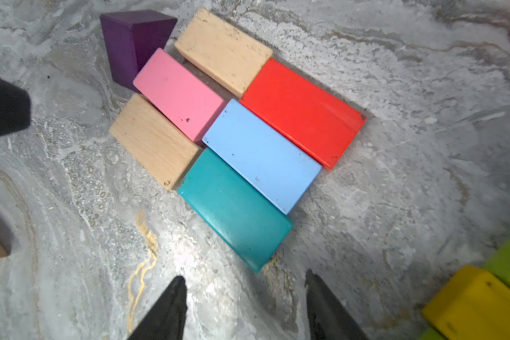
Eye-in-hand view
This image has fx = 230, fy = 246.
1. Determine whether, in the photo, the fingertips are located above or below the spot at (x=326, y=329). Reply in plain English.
In the photo, the fingertips are above the spot at (x=326, y=329).
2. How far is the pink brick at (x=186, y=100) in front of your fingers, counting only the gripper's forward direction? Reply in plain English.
For the fingertips to be even with the pink brick at (x=186, y=100), the arm must advance 2.8in.
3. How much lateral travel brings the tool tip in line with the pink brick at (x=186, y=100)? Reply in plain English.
To be in line with the pink brick at (x=186, y=100), the fingertips should slide 1.5in left.
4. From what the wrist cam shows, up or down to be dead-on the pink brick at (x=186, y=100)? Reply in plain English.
In the camera picture, the jaws need to travel toward the pink brick at (x=186, y=100) by going up.
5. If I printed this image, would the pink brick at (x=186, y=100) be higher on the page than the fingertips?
Yes.
